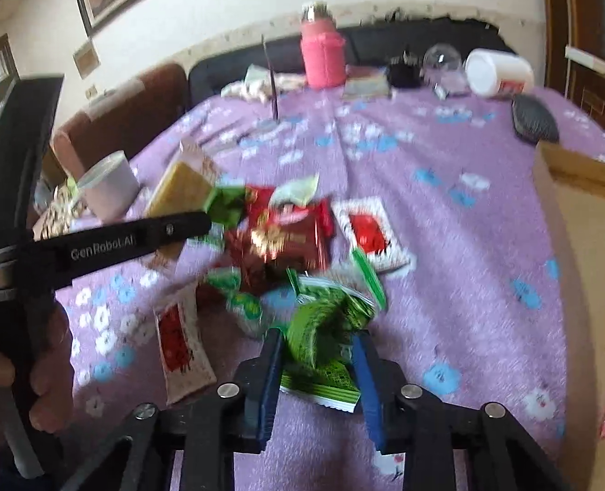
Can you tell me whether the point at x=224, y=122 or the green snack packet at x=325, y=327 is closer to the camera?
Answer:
The green snack packet at x=325, y=327
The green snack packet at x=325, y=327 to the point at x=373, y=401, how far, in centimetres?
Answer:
4.7 centimetres
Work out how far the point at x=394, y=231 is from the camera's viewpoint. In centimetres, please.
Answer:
19.1 centimetres
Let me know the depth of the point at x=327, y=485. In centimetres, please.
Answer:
9.3 centimetres
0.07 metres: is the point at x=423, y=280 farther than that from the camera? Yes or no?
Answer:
Yes
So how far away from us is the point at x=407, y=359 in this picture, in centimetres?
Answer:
12.9 centimetres
